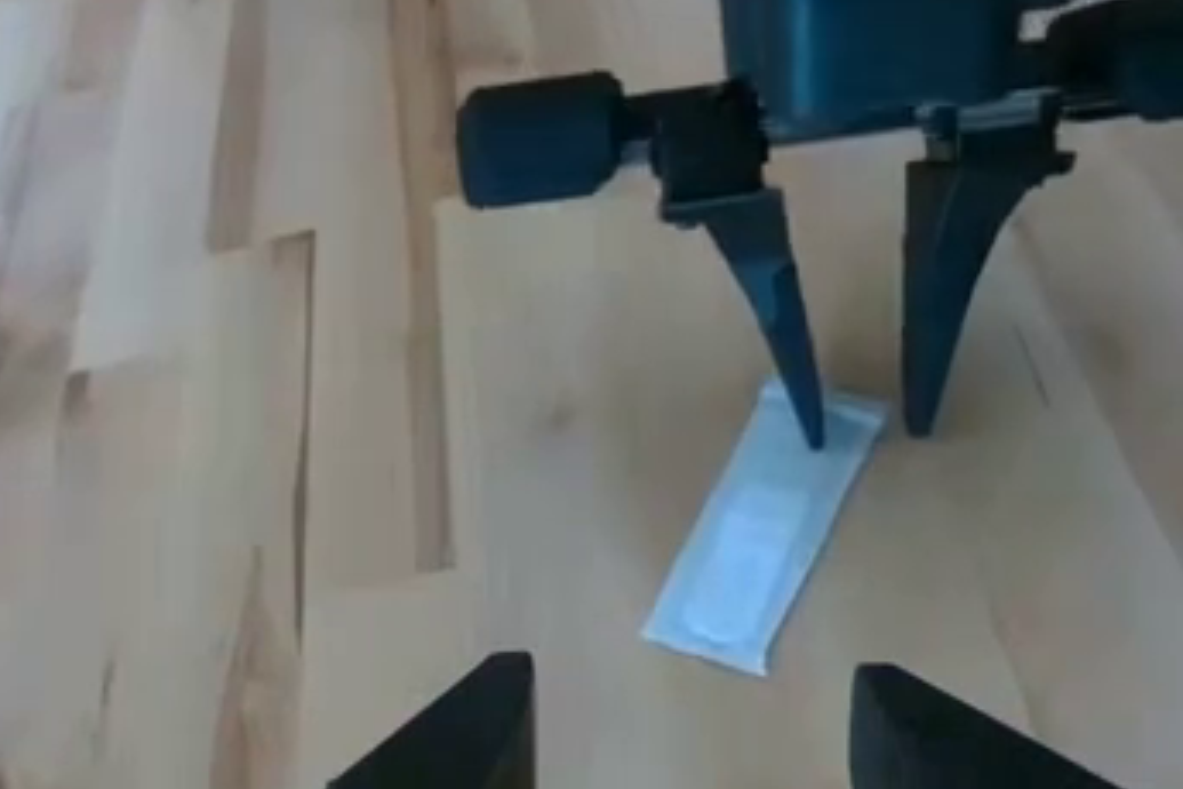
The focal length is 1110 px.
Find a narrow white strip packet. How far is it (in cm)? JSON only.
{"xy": [766, 523], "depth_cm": 29.1}
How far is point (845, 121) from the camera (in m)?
0.216
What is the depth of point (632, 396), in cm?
32.4
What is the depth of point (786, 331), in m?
0.280
